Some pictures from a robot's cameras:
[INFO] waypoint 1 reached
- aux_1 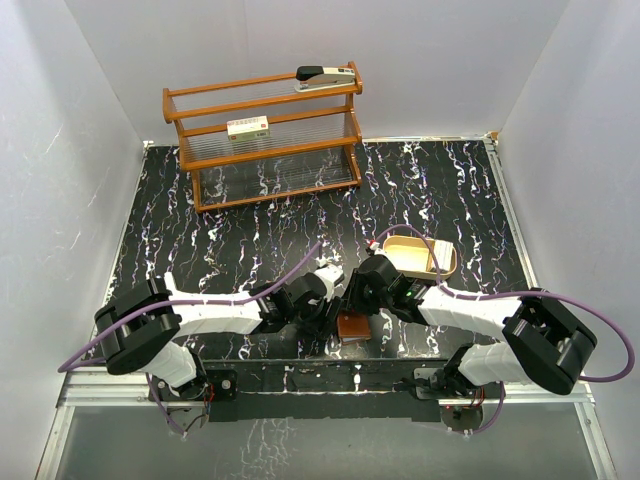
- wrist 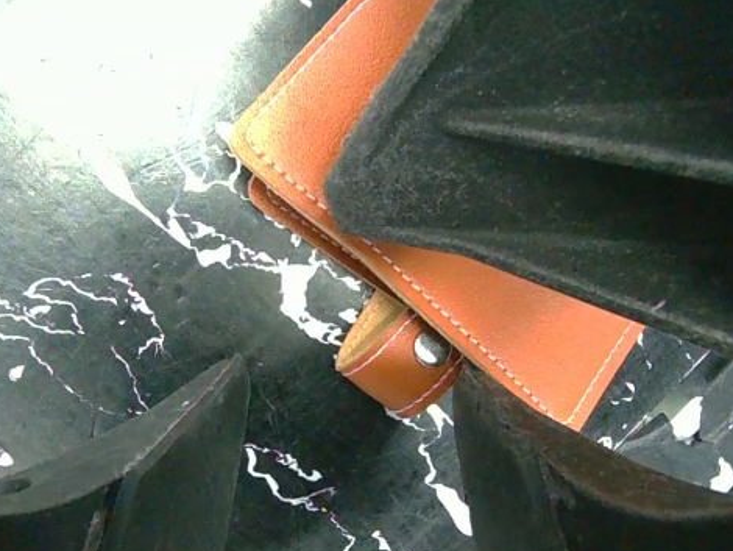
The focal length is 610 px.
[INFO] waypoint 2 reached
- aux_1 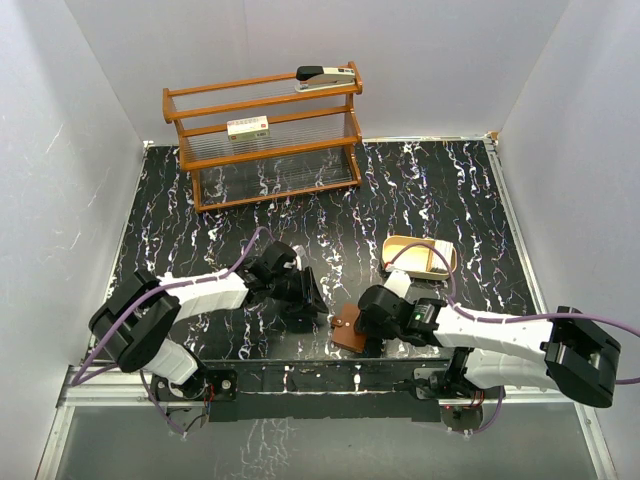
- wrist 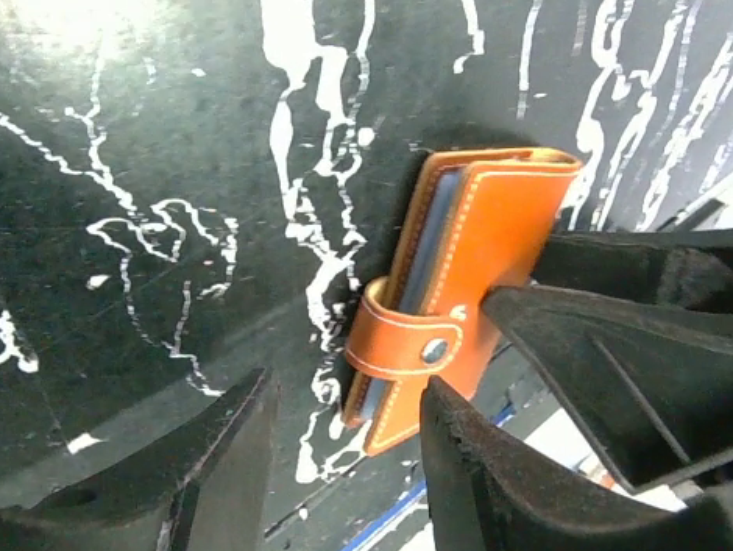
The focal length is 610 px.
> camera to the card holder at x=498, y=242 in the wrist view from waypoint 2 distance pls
That's 19.3 cm.
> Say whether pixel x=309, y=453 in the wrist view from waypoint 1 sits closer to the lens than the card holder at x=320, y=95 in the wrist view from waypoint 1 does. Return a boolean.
False
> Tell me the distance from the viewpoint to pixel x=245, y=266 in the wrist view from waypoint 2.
Somewhere near 14.6 cm.
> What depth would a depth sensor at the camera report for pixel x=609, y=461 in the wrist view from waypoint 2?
Somewhere near 20.3 cm.
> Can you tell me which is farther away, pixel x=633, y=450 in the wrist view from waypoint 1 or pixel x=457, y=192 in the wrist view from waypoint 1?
Pixel x=633, y=450 in the wrist view from waypoint 1 is the more distant one.
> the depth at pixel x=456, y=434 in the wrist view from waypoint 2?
Approximately 9.9 cm.
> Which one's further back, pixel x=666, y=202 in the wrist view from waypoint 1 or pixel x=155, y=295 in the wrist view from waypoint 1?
Pixel x=155, y=295 in the wrist view from waypoint 1 is further.
